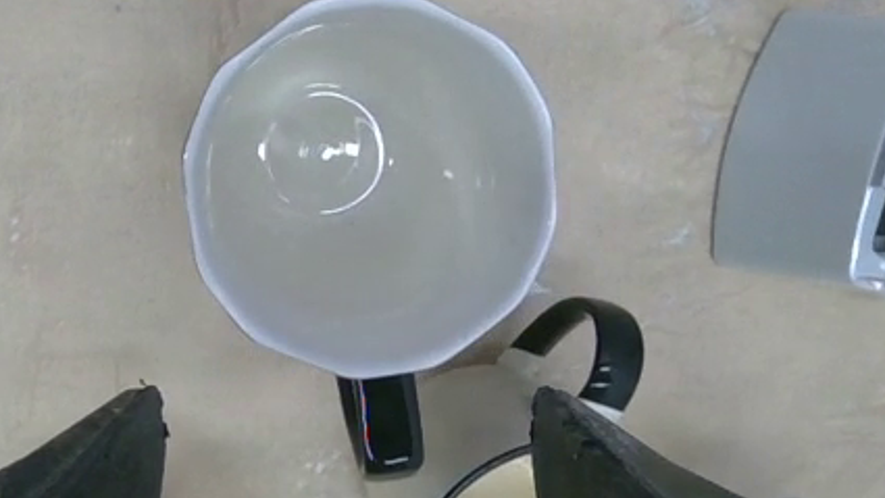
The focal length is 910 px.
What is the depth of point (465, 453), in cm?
25.3
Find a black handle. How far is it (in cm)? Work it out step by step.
Position in the image: (384, 421)
Endpoints: (347, 430), (419, 418)
Span in the image = √((419 − 347)² + (430 − 418)²) = 73 px
Physical span ≈ 1.8 cm
Depth = focal length × physical span ÷ span in the image = 910 × 1.8 ÷ 73 = 22.4 cm
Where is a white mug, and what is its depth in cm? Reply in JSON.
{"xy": [371, 182], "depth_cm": 30.8}
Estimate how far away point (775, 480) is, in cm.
35.9
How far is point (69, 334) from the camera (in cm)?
30.5
